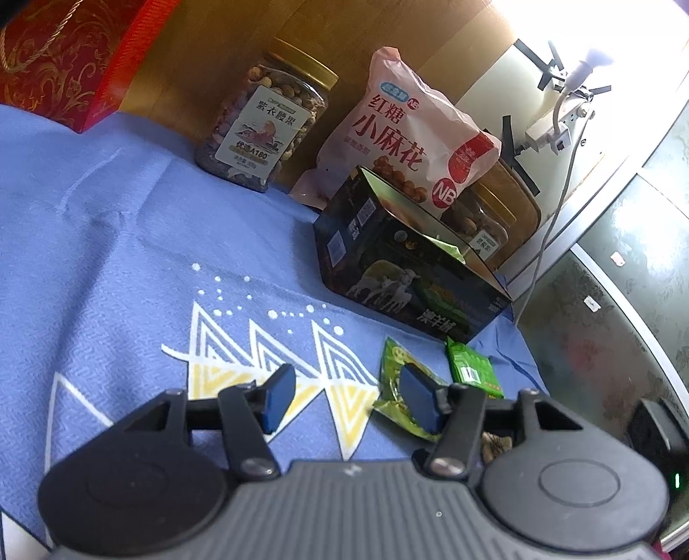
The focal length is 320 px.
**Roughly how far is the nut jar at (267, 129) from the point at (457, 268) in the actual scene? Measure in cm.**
around 22.6 centimeters

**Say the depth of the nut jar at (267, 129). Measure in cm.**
around 27.6 centimeters

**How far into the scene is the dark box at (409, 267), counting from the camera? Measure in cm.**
around 27.0 centimeters

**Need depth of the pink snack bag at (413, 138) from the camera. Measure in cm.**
around 35.1 centimeters

